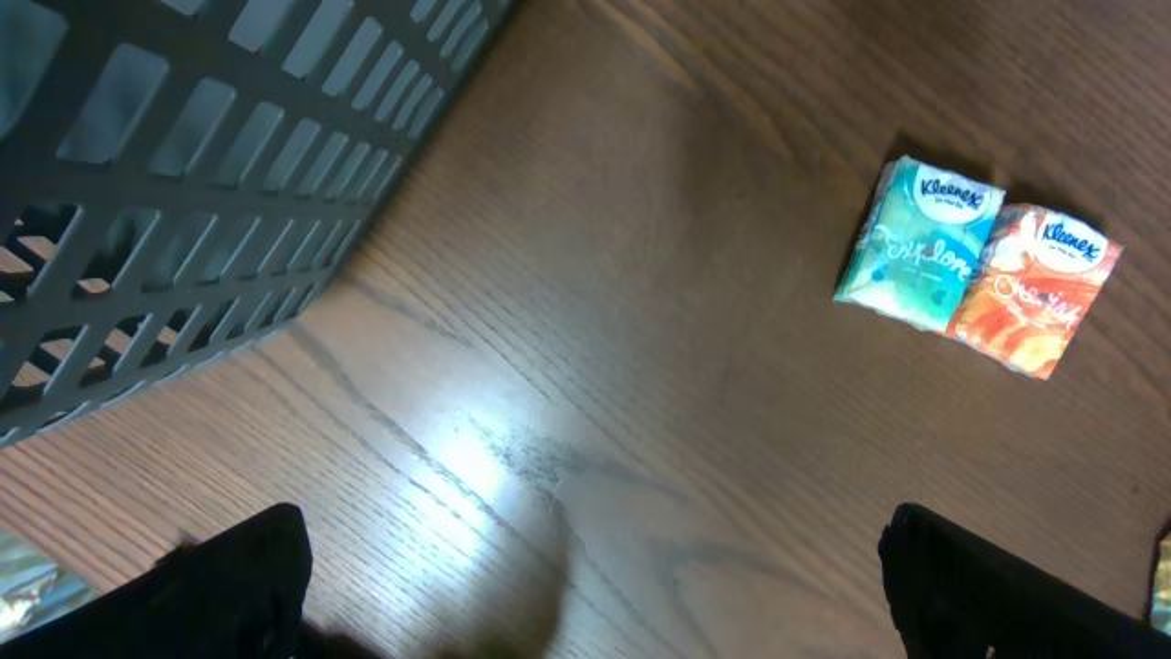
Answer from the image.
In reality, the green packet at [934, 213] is five centimetres wide.
